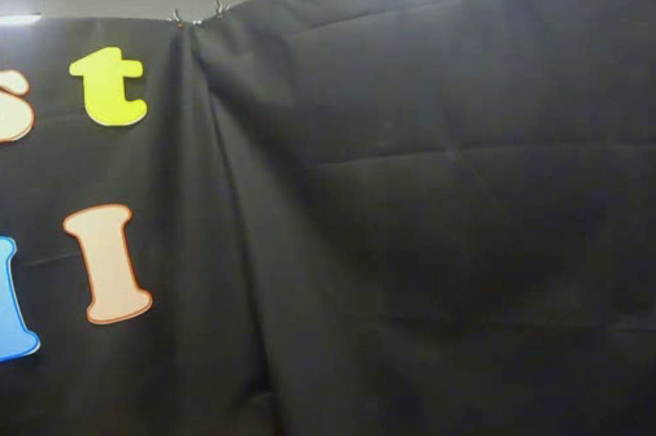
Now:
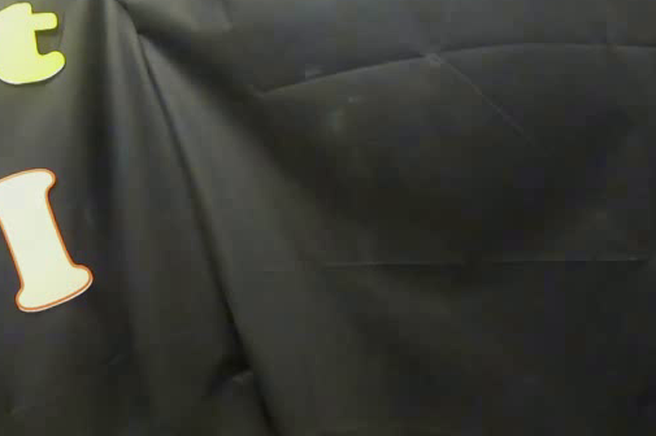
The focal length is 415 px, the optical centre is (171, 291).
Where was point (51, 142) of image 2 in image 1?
[129, 181]
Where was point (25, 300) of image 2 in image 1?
[94, 314]
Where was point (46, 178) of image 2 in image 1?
[123, 213]
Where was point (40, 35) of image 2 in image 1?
[128, 82]
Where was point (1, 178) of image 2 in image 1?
[86, 208]
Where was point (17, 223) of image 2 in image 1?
[95, 249]
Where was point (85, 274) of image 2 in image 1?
[146, 298]
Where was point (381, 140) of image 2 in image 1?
[401, 218]
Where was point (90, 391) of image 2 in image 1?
[133, 396]
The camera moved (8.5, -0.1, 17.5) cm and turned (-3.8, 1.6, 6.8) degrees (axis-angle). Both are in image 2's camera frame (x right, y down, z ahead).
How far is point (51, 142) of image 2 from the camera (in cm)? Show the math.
Match in image 1: (129, 181)
Lens distortion: too large to triangulate
Depth ≈ 81.5 cm
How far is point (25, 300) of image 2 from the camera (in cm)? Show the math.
Match in image 1: (94, 314)
Lens distortion: too large to triangulate
Depth ≈ 80.3 cm
